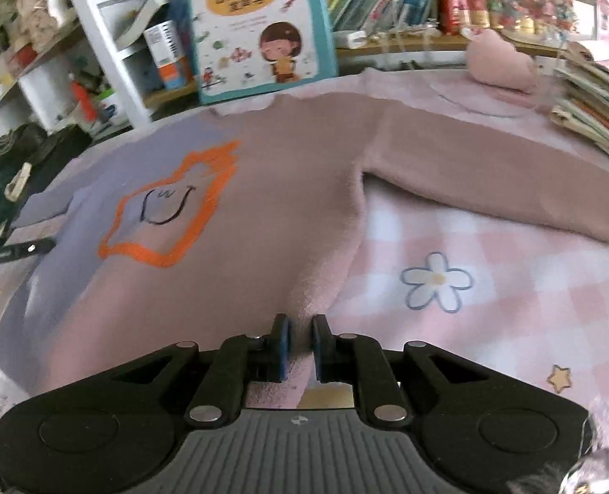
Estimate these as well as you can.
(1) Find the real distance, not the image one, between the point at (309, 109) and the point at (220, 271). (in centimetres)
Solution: Approximately 23 cm.
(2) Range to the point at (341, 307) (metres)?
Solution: The camera is 0.17 m from the point at (341, 307).
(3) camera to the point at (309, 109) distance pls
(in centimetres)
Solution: The point at (309, 109) sits about 34 cm away.
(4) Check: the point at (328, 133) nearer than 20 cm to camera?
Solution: no
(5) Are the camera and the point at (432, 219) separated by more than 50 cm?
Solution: no
